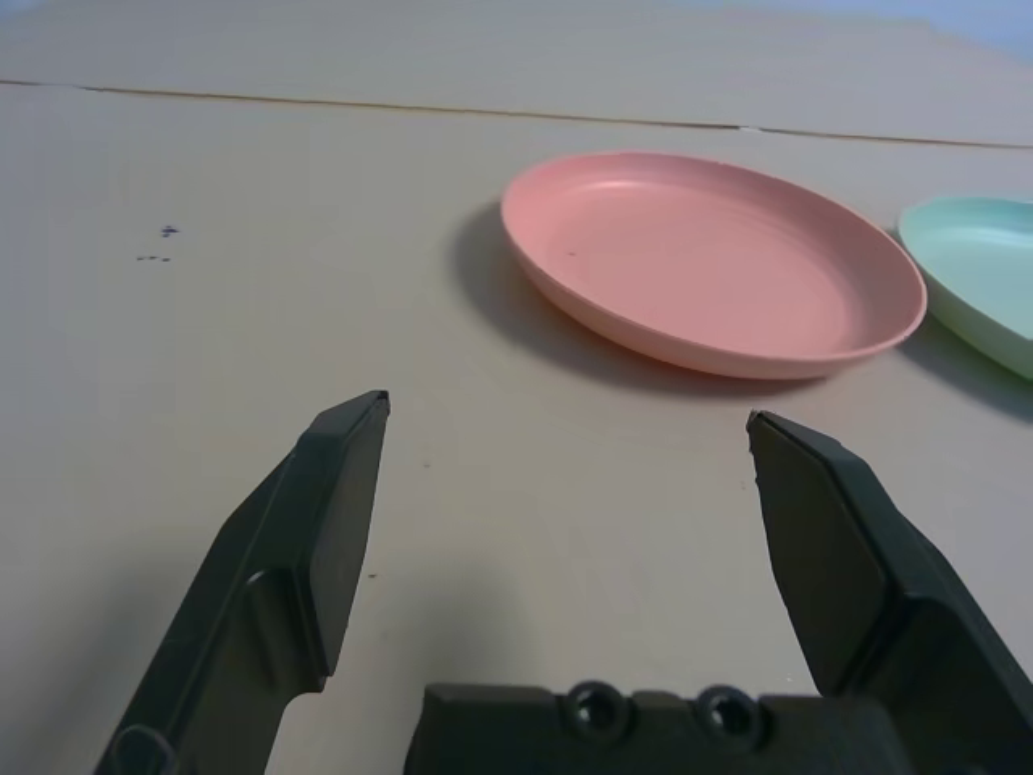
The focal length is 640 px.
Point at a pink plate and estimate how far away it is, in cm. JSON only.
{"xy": [715, 267], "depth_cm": 31.7}
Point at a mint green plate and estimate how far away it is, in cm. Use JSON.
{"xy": [970, 242], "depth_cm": 36.0}
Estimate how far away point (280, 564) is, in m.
0.078
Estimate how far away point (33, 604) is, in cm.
17.3
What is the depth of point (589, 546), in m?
0.204
